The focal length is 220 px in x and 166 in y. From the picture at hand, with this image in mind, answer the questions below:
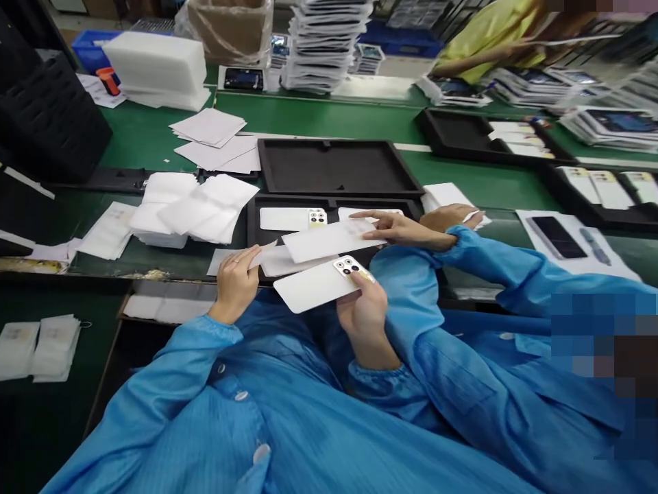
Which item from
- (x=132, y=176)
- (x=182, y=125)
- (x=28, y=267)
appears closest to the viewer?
(x=28, y=267)

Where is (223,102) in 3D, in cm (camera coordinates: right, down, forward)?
(-40.9, -80.3, 80.9)

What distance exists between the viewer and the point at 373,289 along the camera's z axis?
1.292ft

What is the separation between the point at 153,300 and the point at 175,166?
0.543m

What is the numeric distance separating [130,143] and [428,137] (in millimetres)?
1005

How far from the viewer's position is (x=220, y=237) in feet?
1.147

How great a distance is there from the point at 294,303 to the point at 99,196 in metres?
0.582

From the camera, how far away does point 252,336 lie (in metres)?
0.533

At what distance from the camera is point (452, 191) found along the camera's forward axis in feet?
2.619

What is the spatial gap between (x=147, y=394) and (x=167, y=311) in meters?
0.376

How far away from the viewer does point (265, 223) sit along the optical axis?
1.699 ft

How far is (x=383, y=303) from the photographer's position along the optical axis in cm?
38.6

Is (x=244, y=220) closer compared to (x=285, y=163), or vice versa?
(x=244, y=220)

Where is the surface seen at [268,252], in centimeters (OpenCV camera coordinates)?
(-13.1, 1.7, 49.1)

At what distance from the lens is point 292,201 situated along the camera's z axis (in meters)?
0.572

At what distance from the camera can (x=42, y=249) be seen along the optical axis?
278mm

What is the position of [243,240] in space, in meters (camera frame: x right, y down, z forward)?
(-0.186, -0.019, 0.476)

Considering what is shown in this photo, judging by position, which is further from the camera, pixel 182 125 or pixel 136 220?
pixel 182 125

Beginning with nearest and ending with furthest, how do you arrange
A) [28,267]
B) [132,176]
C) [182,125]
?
[28,267] < [132,176] < [182,125]

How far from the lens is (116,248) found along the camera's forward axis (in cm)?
34.9

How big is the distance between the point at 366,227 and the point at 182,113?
0.779m

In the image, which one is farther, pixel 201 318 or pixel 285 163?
pixel 285 163

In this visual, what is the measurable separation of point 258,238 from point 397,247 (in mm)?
295
